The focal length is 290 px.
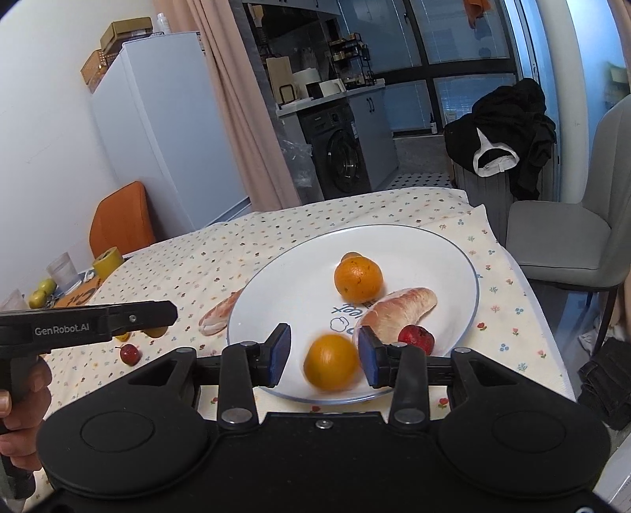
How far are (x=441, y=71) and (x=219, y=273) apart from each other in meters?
2.603

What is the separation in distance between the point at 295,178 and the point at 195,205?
0.629m

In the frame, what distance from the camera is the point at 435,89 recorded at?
2.178m

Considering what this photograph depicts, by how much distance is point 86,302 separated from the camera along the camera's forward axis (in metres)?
0.496

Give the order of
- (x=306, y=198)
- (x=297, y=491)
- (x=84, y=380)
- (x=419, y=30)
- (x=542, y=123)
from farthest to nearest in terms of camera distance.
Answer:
(x=419, y=30)
(x=306, y=198)
(x=542, y=123)
(x=84, y=380)
(x=297, y=491)

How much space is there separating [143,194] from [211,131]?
39.3cm

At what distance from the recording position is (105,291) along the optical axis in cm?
45.8

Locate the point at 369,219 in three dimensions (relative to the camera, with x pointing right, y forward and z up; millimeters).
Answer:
(64, 410, 59)

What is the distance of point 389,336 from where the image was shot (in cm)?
20.4

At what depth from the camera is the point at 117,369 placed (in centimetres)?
27.8

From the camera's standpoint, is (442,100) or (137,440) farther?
(442,100)

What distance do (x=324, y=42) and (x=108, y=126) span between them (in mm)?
2163

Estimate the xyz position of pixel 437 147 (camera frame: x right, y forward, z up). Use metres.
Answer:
(1.012, 2.378, 1.022)

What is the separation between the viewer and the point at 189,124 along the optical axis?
100.0 cm

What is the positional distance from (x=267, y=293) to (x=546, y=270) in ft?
2.468

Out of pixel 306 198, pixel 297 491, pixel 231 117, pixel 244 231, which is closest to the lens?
pixel 297 491

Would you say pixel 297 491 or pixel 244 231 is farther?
pixel 244 231

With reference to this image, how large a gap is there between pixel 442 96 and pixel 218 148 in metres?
2.087

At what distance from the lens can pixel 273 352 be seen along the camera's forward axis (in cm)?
10.6

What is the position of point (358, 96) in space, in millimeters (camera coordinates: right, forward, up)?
(263, 2019, 1268)

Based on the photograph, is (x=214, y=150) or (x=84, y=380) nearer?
(x=84, y=380)

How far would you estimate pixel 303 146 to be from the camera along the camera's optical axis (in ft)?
4.936

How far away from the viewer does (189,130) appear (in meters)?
1.005
